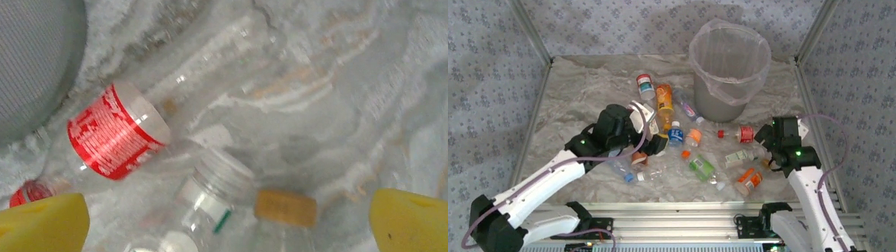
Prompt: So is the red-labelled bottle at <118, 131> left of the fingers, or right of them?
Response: left

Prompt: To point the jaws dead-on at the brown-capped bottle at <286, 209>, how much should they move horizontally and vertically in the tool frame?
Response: 38 mm right, 76 mm down

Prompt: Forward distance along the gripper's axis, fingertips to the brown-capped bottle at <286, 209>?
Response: 71 mm

